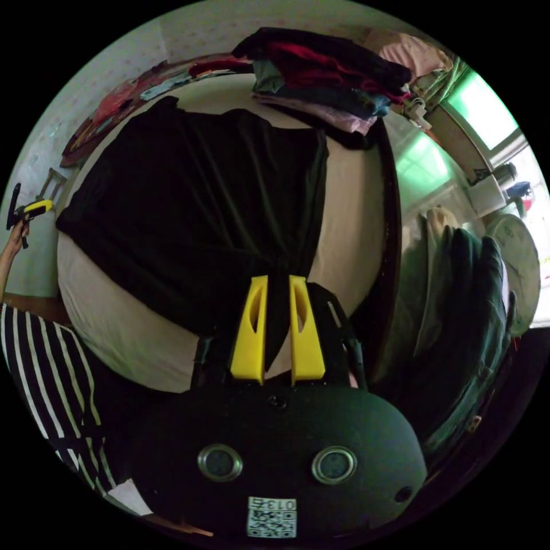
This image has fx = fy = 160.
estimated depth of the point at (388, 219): 9 in
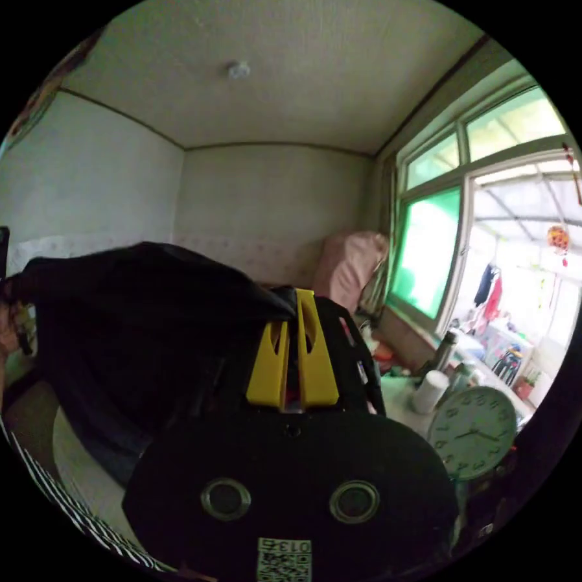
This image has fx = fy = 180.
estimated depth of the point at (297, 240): 93 in
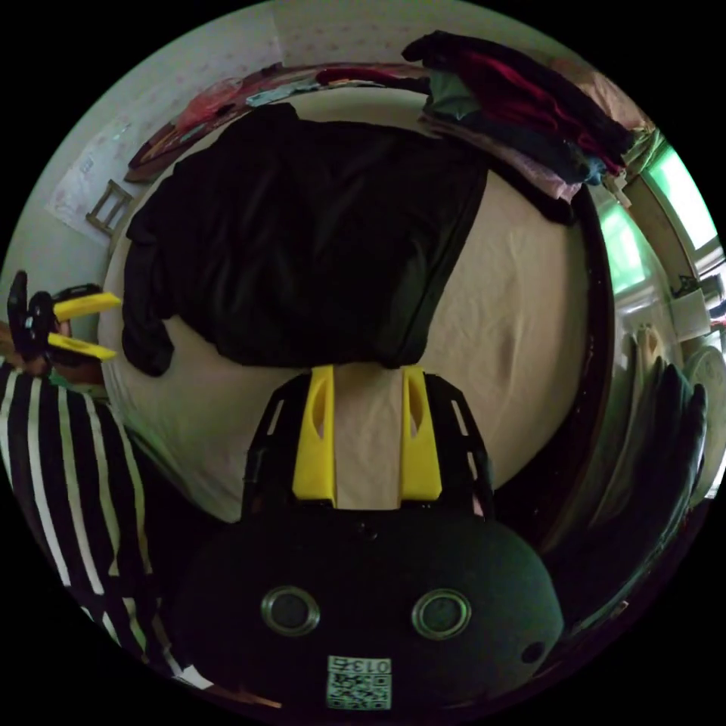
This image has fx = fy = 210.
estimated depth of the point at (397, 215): 8 in
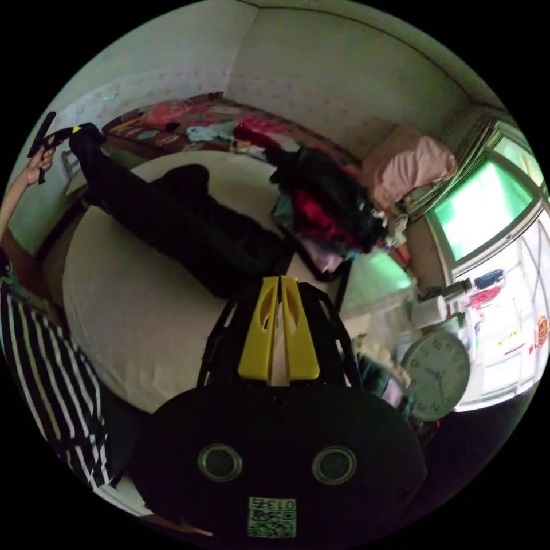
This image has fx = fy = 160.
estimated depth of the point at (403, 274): 27 in
